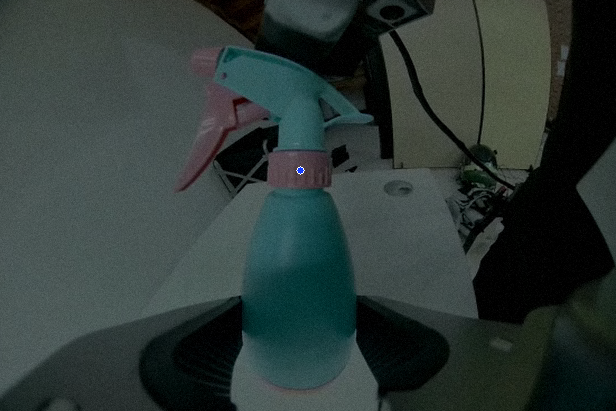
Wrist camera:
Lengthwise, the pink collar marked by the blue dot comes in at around twenty-six millimetres.
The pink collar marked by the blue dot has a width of fifteen millimetres.
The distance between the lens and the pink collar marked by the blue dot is sixty-five millimetres.
